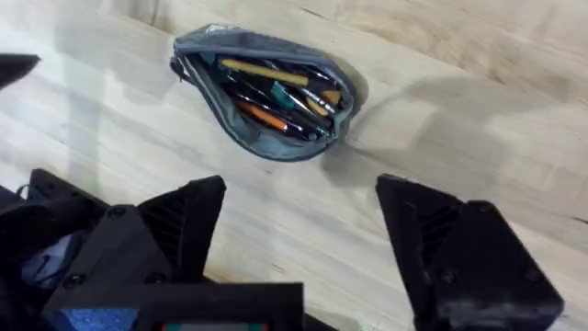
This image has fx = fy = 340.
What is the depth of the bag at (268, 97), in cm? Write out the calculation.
Physical size ≈ 20.6 cm
Endpoints: (175, 72), (349, 119)
Apparent size = √((349 − 175)² + (119 − 72)²) = 180 px
Distance = focal length × physical size / apparent size = 340 × 20.6 / 180 = 38.9 cm
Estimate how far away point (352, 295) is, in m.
0.46
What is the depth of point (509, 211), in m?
0.39
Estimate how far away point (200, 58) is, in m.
0.40
